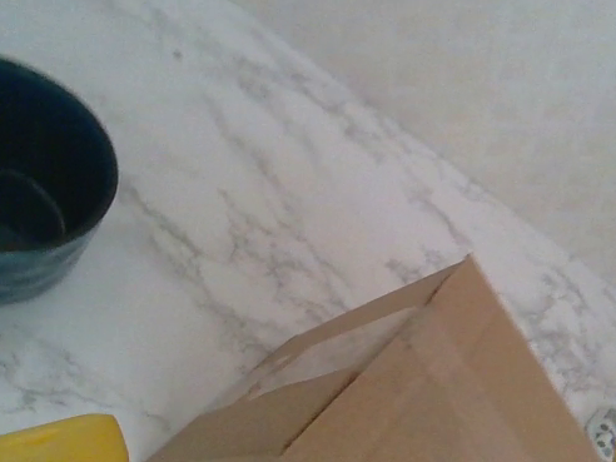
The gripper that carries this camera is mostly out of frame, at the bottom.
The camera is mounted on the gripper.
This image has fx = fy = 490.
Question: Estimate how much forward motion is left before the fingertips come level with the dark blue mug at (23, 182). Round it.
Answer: roughly 0.19 metres

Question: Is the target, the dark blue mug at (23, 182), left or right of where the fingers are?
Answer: left

